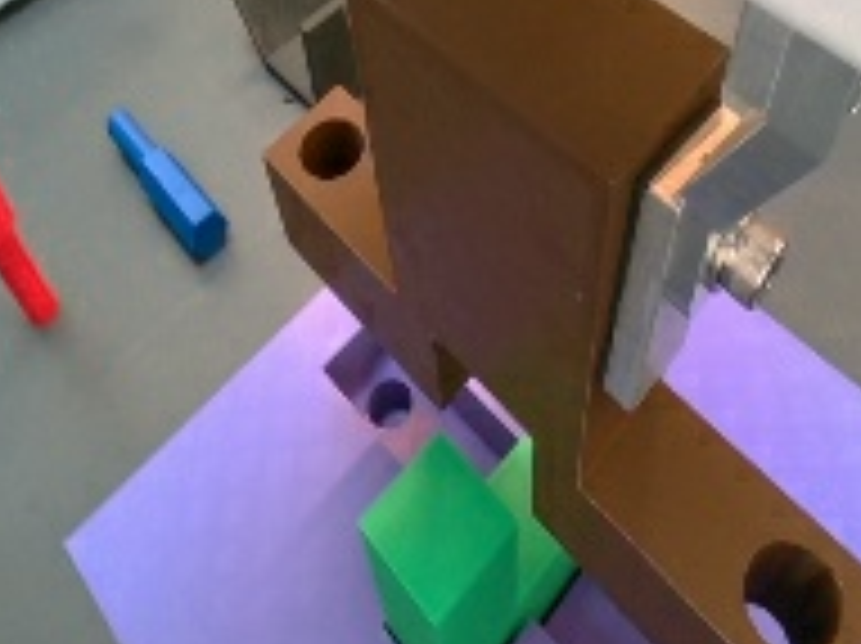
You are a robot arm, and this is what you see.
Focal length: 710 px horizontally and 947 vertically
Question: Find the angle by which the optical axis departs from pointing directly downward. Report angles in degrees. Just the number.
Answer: 40

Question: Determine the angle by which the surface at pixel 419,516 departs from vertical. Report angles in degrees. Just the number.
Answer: 89

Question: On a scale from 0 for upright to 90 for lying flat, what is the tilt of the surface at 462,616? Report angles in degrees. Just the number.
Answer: 1

